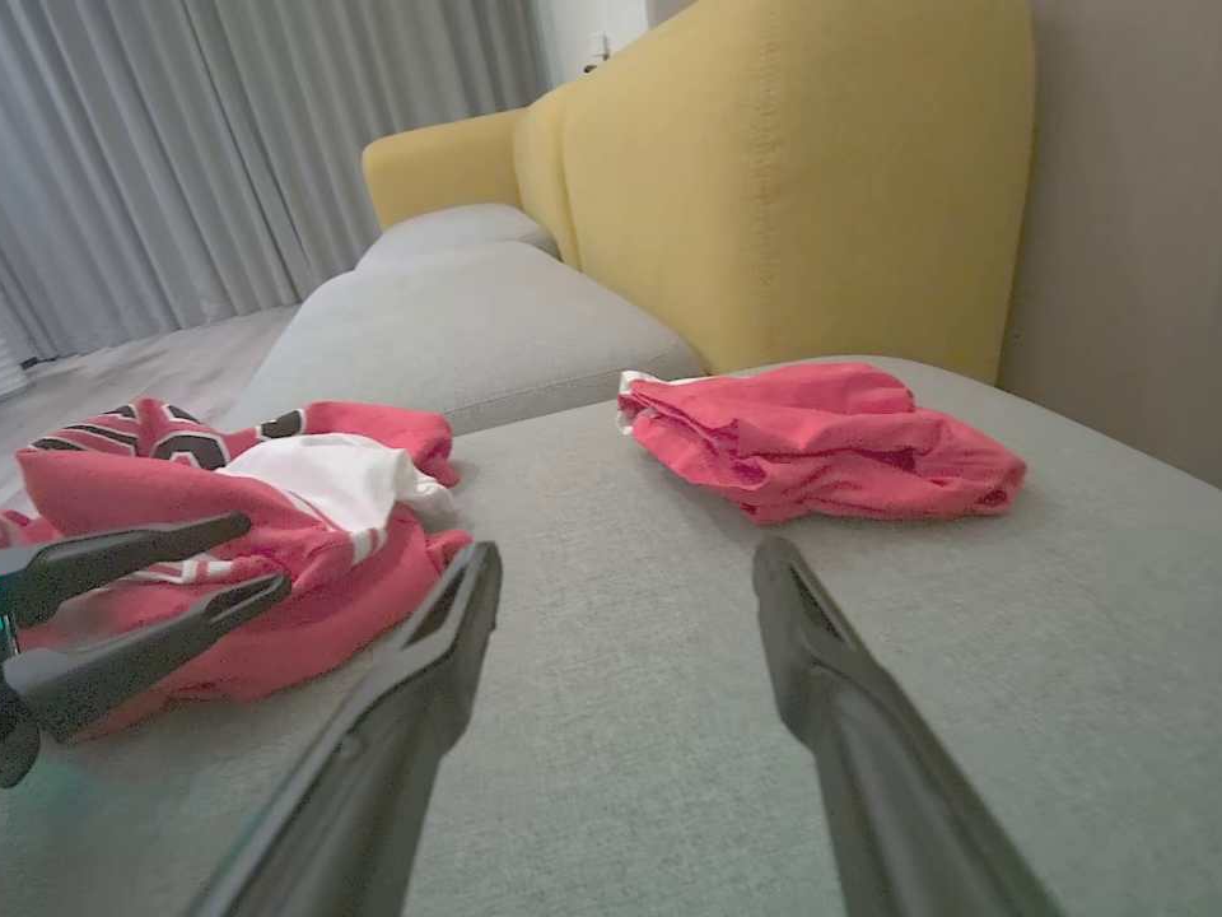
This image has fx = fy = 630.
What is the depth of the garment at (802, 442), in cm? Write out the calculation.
Physical size ≈ 16.2 cm
Opposite edges: (645, 448), (988, 437)
Size in the image = √((988 − 645)² + (448 − 437)²) = 343 px
Distance from the camera = focal length × physical size ÷ size in the image = 630 × 16.2 ÷ 343 = 29.8 cm
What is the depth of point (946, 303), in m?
0.629
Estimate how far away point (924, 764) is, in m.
0.065
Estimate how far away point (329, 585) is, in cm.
25.4
